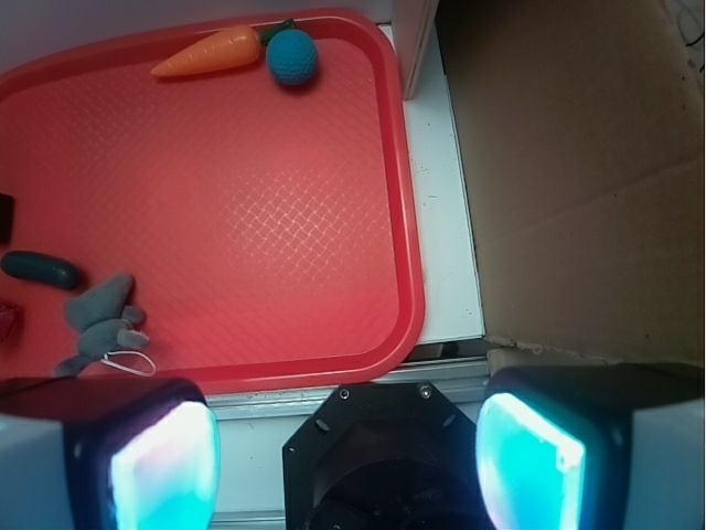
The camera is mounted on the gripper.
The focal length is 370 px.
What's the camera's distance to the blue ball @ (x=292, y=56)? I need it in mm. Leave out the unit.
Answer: 274
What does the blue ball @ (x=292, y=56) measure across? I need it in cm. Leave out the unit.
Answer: 4.2
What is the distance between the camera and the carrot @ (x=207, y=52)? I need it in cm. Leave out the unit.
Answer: 28.8
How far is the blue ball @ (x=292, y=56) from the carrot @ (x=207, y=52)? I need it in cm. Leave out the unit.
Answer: 7.4
